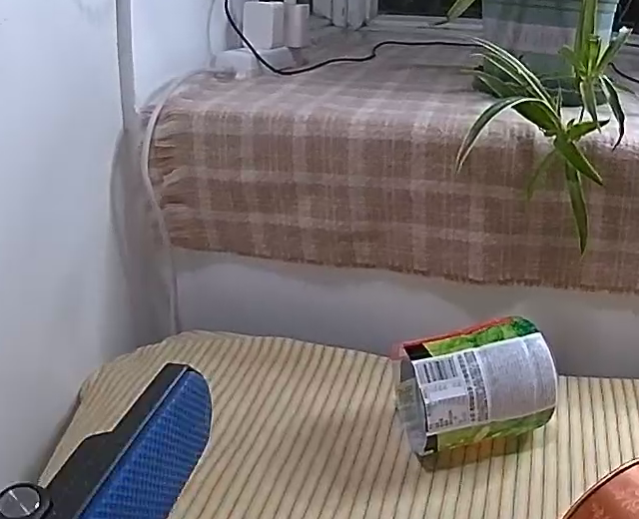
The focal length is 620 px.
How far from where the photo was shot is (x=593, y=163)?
438 millimetres

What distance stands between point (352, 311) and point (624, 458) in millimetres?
273

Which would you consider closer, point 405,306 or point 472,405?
point 472,405

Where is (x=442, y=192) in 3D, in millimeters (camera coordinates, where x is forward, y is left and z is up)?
(486, -99, 54)

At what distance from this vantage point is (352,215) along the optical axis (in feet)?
1.698

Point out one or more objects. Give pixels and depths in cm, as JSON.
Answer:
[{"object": "labelled can", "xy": [477, 398], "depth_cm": 37.7}]

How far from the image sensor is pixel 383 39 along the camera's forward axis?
1.005m

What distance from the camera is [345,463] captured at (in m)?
0.413

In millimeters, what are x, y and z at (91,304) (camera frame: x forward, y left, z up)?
(535, 210, -44)

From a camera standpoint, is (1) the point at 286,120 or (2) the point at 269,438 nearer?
(2) the point at 269,438

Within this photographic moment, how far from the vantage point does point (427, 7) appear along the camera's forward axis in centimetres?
117.2

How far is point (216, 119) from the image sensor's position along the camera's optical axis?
52.5 cm

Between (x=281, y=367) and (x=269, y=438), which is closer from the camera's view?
(x=269, y=438)

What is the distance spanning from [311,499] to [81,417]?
0.212 metres

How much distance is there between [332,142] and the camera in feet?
1.626

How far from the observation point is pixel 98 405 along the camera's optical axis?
0.485 meters

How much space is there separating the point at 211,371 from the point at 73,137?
22.7 centimetres

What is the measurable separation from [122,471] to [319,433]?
0.368 metres
